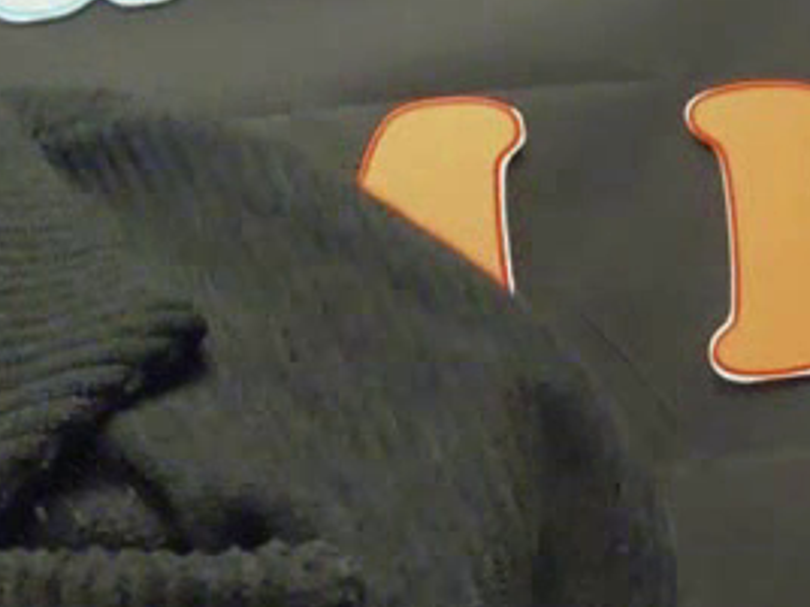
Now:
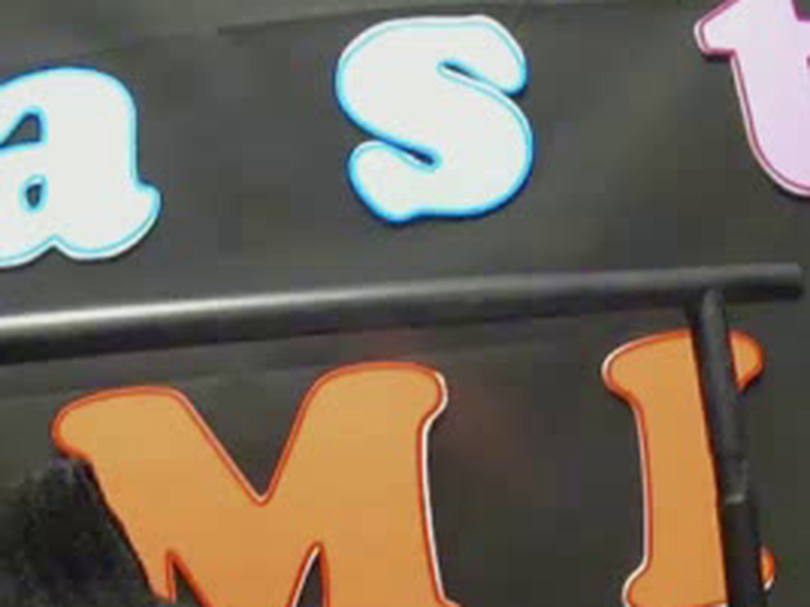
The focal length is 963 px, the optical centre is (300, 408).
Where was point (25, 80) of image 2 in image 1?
out of view
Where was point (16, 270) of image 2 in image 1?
[60, 21]
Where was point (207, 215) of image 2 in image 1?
out of view
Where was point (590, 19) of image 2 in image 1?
out of view
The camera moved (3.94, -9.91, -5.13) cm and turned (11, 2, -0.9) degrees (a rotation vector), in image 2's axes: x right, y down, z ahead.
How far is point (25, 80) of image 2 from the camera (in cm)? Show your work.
In image 1: out of view, so can't triangulate
Depth ≈ 103.5 cm
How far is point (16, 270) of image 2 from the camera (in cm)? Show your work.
In image 1: (60, 21)
Lens distortion: too large to triangulate
Depth ≈ 99.7 cm
